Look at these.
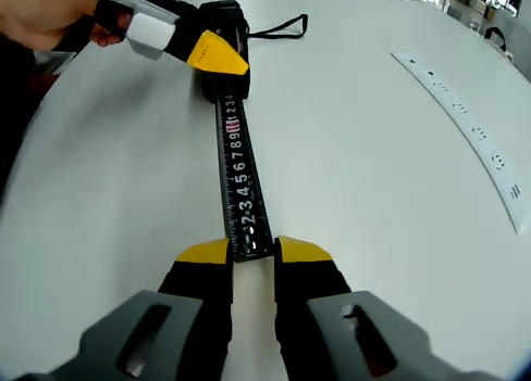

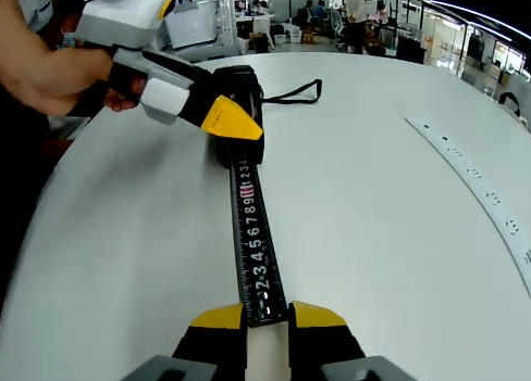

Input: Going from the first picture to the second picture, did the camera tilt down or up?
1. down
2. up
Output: 2
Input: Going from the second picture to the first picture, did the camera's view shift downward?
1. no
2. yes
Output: 2
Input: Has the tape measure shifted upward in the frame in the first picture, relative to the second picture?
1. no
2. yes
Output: 2
